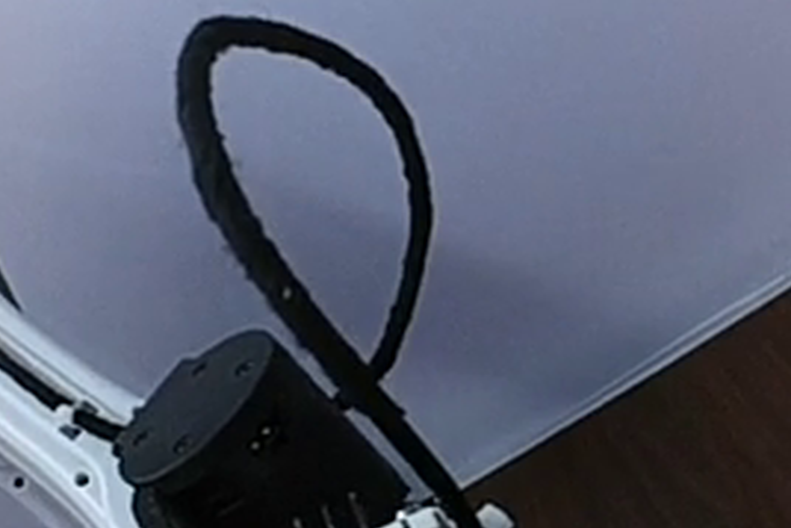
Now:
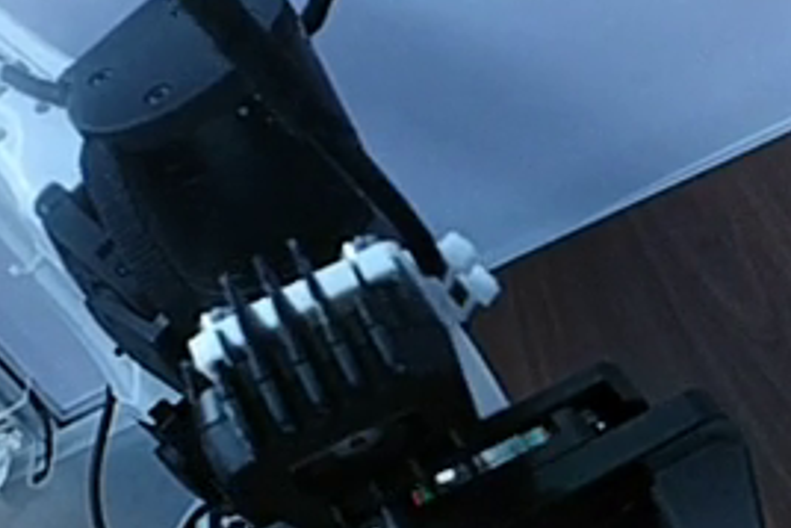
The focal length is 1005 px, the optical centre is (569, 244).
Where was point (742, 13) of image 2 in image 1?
[686, 212]
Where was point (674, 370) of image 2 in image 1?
out of view
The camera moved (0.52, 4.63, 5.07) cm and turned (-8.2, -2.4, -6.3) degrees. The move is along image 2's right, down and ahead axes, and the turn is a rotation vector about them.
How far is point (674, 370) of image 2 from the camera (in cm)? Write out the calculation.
In image 1: out of view, so can't triangulate
Depth ≈ 60.6 cm
